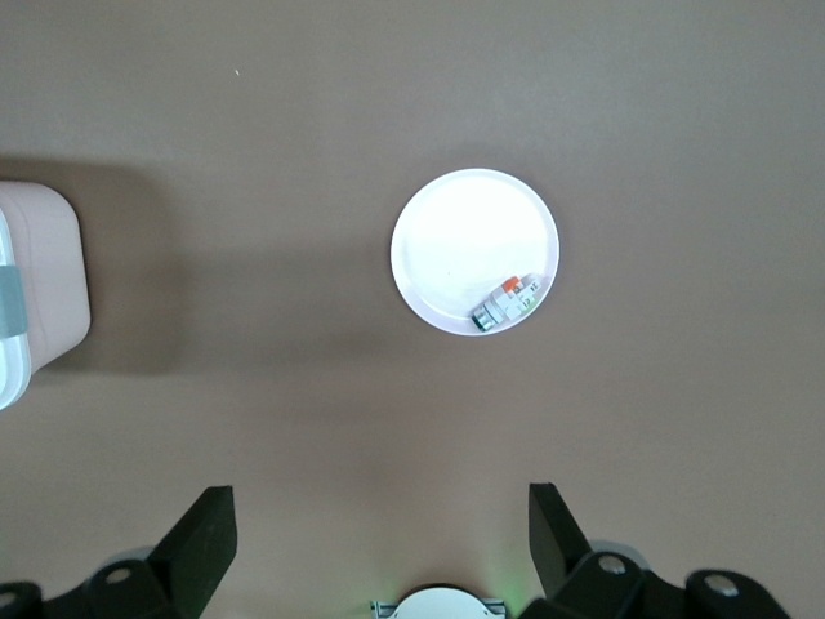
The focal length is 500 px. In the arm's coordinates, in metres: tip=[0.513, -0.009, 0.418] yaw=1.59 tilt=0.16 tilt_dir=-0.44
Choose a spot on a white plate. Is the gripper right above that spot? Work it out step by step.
White plate: pixel (477, 228)
Going straight down, the gripper lands at: (427, 269)
Offset right in the picture ≈ 0.056 m
Offset up in the picture ≈ 0.046 m
Picture right, in the arm's axes = (cos(yaw), sin(yaw)) = (cos(1.59), sin(1.59)) = (-0.019, 1.000)
Picture up, in the arm's axes = (-sin(yaw), cos(yaw)) = (-1.000, -0.019)
Move = offset right * picture right + offset up * picture up = 0.056 * (-0.019, 1.000) + 0.046 * (-1.000, -0.019) = (-0.047, 0.055) m
Goal = tip + move = (0.513, -0.009) + (-0.047, 0.055) = (0.466, 0.046) m
Distance to move = sqrt((-0.047)^2 + 0.055^2) = 0.072 m
Lined up (within 0.02 m)? 0.072 >= 0.02, so no
